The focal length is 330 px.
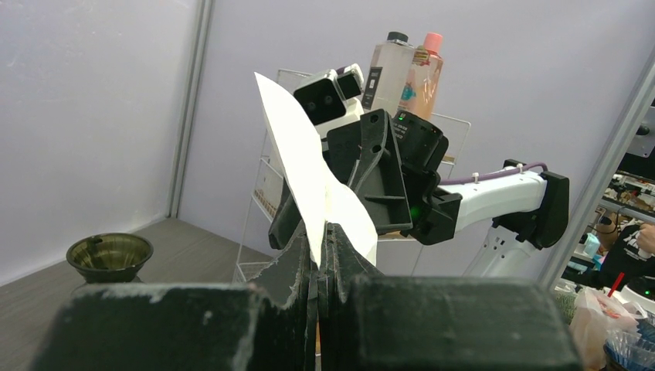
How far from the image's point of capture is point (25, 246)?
0.62 meters

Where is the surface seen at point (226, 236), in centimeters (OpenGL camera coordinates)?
(-29.8, -14.8, -98.4)

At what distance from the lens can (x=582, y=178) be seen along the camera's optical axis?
2.436 ft

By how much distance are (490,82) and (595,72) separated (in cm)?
20.6

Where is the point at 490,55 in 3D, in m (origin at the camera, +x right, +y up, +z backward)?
(0.366, 0.293, -0.741)

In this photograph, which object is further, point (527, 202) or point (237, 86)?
point (237, 86)

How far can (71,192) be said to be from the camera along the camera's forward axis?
2.238ft

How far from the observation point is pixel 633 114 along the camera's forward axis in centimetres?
69.4

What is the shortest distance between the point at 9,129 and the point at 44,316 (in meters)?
0.32

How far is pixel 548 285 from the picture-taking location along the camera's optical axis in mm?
799

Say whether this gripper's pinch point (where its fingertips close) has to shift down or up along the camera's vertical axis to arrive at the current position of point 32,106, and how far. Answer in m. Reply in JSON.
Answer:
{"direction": "up", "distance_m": 0.155}

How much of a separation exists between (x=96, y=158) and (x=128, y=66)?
210 millimetres

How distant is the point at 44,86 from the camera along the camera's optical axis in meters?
0.58

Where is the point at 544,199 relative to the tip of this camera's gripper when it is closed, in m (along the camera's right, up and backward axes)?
(0.326, -0.002, -0.342)

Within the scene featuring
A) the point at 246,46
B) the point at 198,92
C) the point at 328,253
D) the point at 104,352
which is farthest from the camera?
the point at 198,92

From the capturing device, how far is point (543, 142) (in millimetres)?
748

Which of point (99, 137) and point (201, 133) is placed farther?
point (201, 133)

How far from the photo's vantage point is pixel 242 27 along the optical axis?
87.0 cm

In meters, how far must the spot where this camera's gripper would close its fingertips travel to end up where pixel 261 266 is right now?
0.77

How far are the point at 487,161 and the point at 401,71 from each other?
0.35m

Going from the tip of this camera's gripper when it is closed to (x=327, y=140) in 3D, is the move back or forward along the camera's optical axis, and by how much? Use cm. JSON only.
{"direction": "forward", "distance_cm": 16.5}

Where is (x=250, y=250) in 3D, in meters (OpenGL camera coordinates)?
(-0.216, -0.179, -0.936)

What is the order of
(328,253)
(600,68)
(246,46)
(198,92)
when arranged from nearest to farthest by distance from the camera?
1. (328,253)
2. (600,68)
3. (246,46)
4. (198,92)

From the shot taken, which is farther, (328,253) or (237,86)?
(237,86)

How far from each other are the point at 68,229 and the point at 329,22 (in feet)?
2.46

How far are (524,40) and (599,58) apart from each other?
6.06 inches

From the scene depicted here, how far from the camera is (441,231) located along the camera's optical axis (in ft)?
1.28
